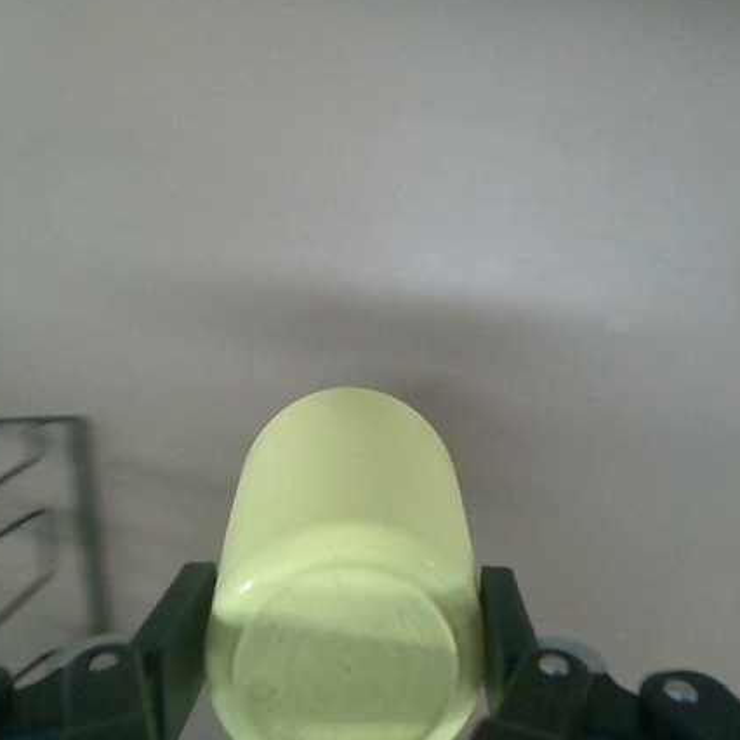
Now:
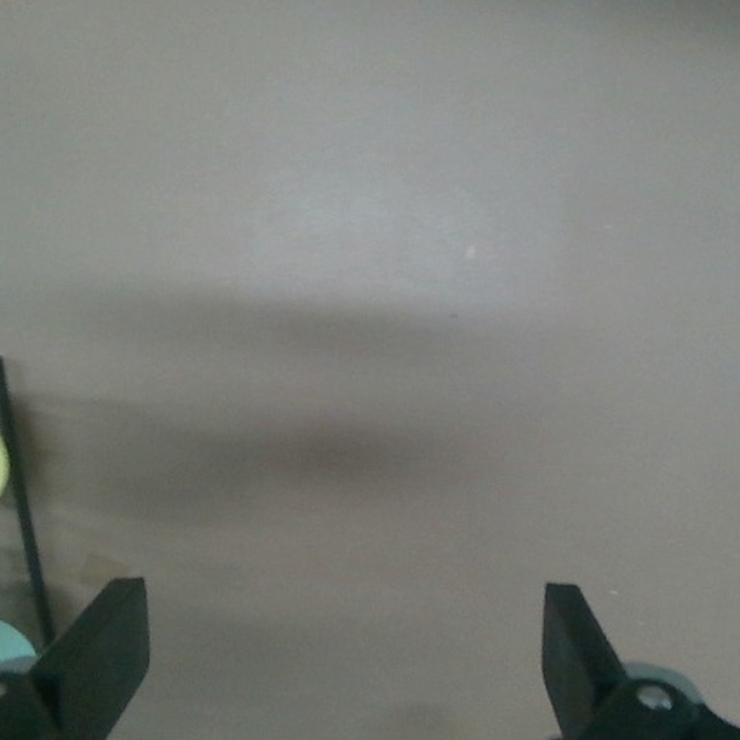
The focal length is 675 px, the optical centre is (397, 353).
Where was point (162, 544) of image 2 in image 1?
hidden
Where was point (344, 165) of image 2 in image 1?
[474, 218]
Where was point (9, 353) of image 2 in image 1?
[96, 411]
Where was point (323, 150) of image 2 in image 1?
[450, 199]
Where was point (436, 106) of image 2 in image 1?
[588, 150]
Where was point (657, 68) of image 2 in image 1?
out of view
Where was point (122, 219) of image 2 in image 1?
[220, 274]
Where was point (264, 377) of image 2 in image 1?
hidden
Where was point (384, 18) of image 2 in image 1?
[529, 45]
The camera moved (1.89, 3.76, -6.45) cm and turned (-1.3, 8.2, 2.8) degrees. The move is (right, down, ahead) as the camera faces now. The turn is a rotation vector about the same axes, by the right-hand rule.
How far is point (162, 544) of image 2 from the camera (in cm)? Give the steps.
In image 1: hidden, so can't triangulate
Depth ≈ 45.3 cm
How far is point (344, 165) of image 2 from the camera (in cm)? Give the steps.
In image 1: (474, 218)
Lens distortion: small
With the camera's turn undone = (474, 218) rotated by (1.3, -8.2, -2.8) degrees = (370, 201)
Disparity in y = 201 - 165 = 36 px
Pixels from centre = 201 - 353 = -152 px
Depth = (focal length * move down - pixels from centre * move ahead) / disparity = (675 * 3.76 - (-152) * (-6.45)) / 36 = (2538 - 980.4) / 36 = 1557.6 / 36 = 43.3 cm
